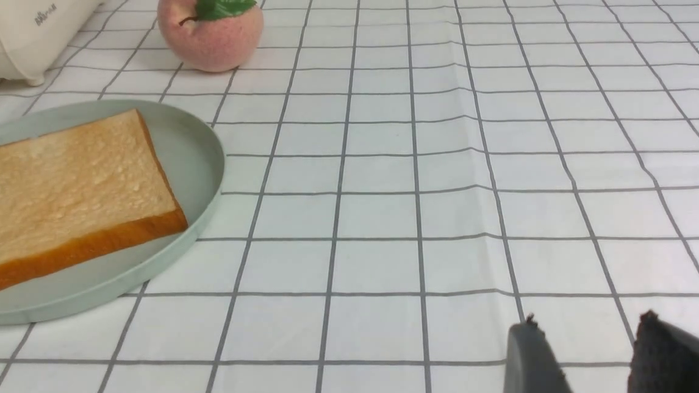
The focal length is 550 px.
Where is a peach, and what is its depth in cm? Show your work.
Location: (211, 30)
Edges: (163, 36), (260, 36)
Size in pixels = 260 - 163 = 97 px
Real size: about 7.6 cm
Depth = focal length * real size / size in pixels = 550 * 7.6 / 97 = 43.1 cm
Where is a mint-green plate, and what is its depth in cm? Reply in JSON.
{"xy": [195, 152], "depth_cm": 36.9}
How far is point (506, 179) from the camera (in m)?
0.346
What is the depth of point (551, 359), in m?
0.093
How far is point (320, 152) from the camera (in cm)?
37.4
